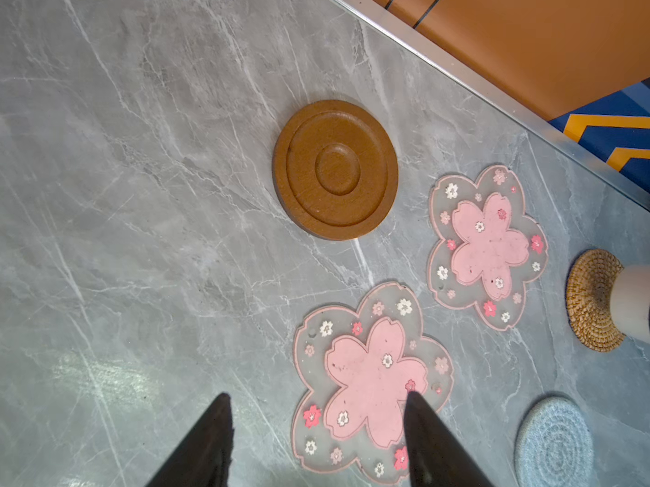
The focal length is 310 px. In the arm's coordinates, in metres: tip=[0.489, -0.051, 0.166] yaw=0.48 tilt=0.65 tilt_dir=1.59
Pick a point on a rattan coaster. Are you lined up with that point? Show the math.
Rattan coaster: at (591, 298)
Going straight down, the gripper lands at: (252, 328)
Gap right in the image ≈ 0.371 m
Gap up in the image ≈ 0.009 m
Image right, in the arm's axes = (cos(yaw), sin(yaw)) = (cos(0.48), sin(0.48)) = (0.887, 0.462)
Image up, in the arm's axes = (-sin(yaw), cos(yaw)) = (-0.462, 0.887)
Move = gap right * image right + gap up * image up = 0.371 * (0.887, 0.462) + 0.009 * (-0.462, 0.887) = (0.325, 0.179) m
New position = tip + move = (0.489, -0.051) + (0.325, 0.179) = (0.814, 0.128) m
Length of the move = sqrt(0.325^2 + 0.179^2) = 0.371 m
Lined up (within 0.02 m)? 0.371 >= 0.02, so no
